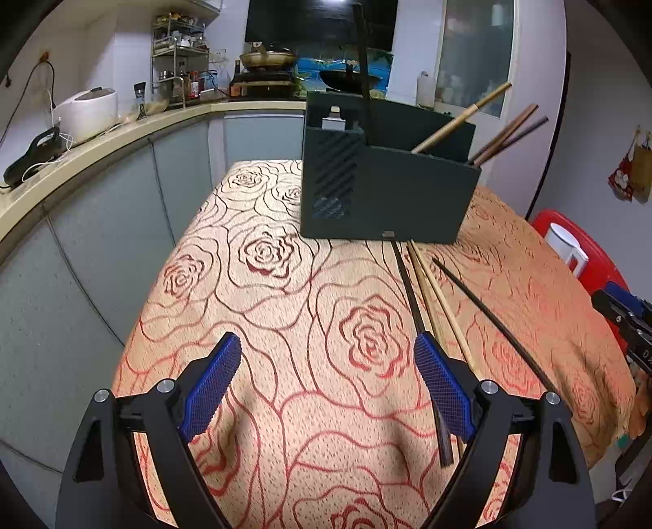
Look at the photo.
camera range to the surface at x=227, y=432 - 0.125 m
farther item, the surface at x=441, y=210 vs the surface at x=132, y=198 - the surface at x=132, y=198
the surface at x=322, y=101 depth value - 0.189 m
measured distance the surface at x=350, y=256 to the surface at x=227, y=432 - 0.205 m
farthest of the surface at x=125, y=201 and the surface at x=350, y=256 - the surface at x=125, y=201
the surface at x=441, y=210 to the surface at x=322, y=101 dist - 0.183 m
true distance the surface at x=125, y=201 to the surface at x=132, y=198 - 0.031 m
